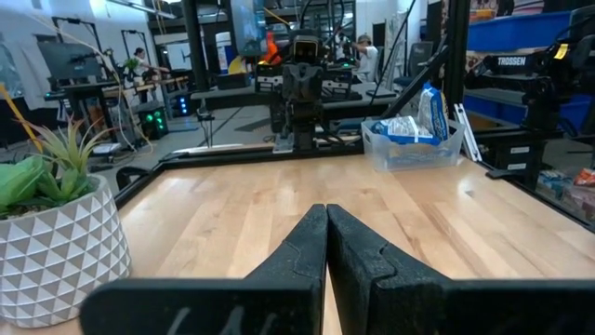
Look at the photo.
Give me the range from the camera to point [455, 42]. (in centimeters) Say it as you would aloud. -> Sixty-seven centimetres
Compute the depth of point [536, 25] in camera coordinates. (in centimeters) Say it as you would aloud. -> Two hundred eight centimetres
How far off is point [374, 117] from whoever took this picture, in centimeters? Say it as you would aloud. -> One hundred eleven centimetres
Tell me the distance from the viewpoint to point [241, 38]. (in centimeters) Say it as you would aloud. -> One hundred five centimetres
